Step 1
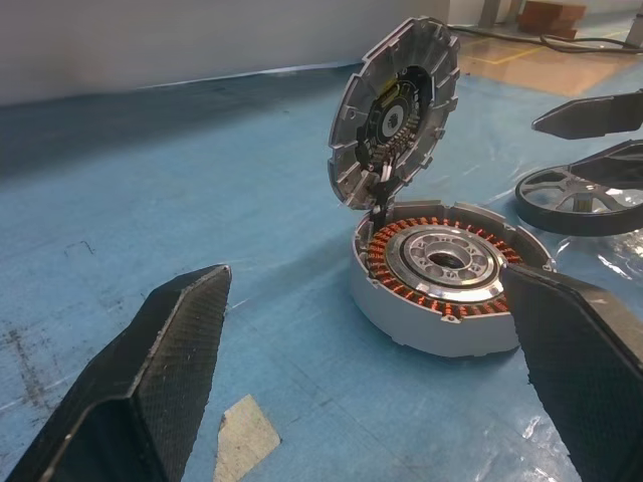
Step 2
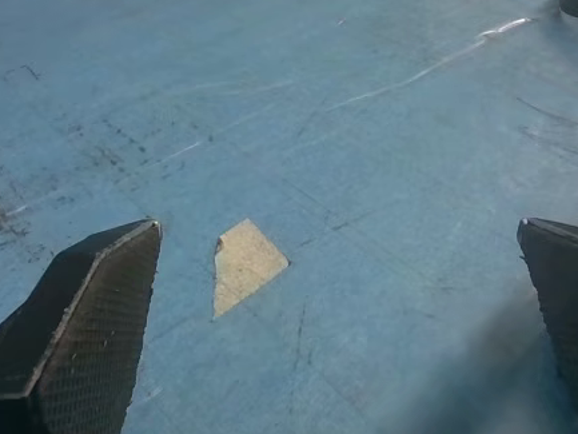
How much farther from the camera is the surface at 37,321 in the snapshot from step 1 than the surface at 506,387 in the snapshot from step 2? 4.7cm
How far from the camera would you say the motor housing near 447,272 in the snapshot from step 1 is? roughly 18.0cm
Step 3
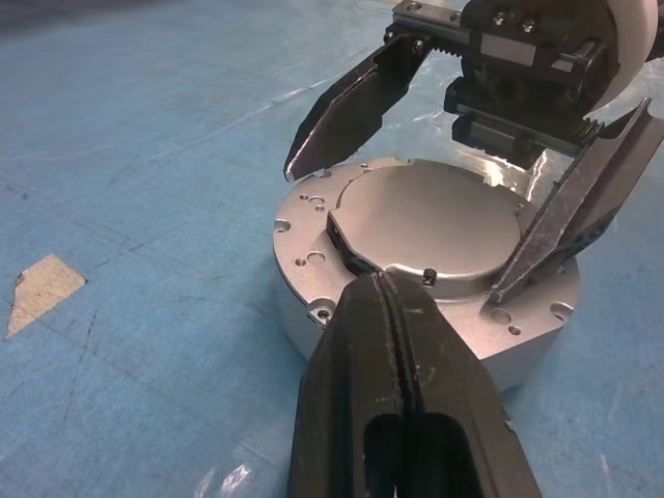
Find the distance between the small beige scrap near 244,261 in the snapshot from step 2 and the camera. roughly 16.1cm
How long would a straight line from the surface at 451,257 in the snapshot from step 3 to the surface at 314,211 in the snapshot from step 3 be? roughly 4.6cm
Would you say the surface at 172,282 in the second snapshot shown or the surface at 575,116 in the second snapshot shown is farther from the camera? the surface at 575,116 in the second snapshot shown
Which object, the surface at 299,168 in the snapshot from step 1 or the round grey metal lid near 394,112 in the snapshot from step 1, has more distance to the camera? the surface at 299,168 in the snapshot from step 1
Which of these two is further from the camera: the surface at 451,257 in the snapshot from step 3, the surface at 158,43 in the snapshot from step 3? the surface at 158,43 in the snapshot from step 3
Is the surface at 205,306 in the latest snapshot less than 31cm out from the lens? yep
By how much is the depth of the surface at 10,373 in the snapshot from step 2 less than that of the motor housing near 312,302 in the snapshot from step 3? 4.7cm
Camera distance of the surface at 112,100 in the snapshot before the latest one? roughly 22.1cm
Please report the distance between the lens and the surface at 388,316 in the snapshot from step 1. roughly 17.0cm
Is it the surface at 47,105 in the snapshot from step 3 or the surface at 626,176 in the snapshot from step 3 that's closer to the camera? the surface at 626,176 in the snapshot from step 3
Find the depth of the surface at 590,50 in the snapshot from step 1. roughly 84.5cm
